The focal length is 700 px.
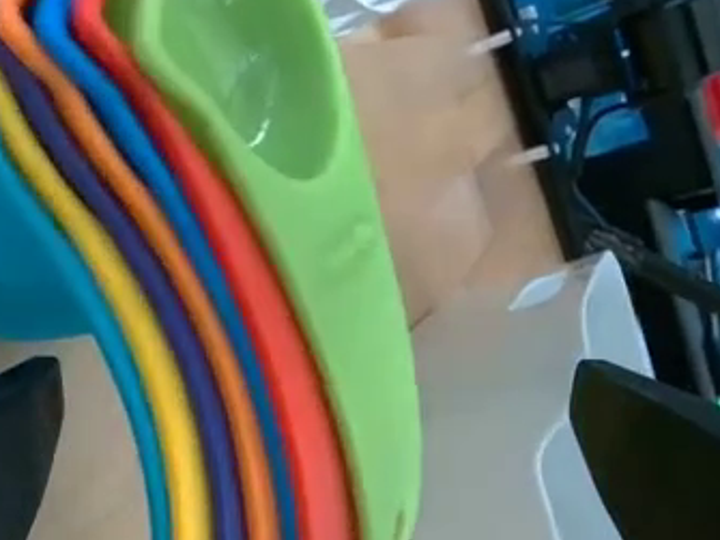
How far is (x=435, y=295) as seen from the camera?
0.373m

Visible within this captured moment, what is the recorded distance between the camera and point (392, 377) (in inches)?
5.09

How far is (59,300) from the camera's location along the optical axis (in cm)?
9.9

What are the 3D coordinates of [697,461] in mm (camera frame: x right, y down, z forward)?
(39, 22, 88)

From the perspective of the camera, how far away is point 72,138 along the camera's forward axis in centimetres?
8.3

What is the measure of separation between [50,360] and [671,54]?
0.622m

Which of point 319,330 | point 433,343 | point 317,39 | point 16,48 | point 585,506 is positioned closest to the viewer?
point 16,48

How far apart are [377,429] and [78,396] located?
2.86 inches

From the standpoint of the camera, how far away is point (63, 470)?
0.142 metres

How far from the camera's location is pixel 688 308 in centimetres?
102.8

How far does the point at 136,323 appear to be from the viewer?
0.091 metres

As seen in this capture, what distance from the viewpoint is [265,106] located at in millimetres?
123

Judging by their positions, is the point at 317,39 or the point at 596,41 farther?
the point at 596,41

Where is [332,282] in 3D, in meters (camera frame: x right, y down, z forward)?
(-0.005, 0.002, 0.111)

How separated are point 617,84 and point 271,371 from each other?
610 mm

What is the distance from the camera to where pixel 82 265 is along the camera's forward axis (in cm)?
8.7

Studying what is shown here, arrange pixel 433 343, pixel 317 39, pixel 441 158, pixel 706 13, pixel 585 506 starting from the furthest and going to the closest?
1. pixel 706 13
2. pixel 441 158
3. pixel 585 506
4. pixel 433 343
5. pixel 317 39

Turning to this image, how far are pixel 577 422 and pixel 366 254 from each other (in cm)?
4.3

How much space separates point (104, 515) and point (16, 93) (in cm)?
10.5

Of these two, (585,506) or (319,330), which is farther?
(585,506)

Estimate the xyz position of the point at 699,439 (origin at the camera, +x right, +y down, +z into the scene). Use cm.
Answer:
(3.9, 2.0, 8.8)

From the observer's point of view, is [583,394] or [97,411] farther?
[97,411]

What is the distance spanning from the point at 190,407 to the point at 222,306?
16 millimetres
